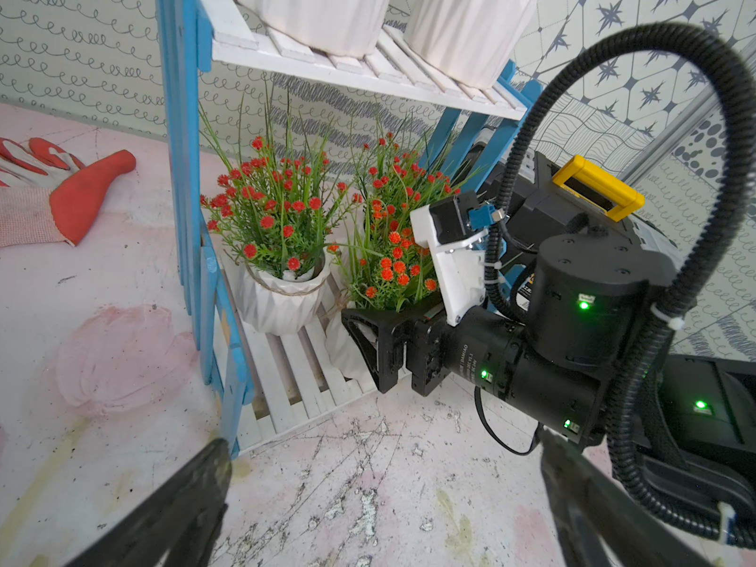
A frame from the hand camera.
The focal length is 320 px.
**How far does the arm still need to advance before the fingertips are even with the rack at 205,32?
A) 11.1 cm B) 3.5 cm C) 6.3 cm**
A)

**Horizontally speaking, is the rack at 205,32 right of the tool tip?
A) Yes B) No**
B)

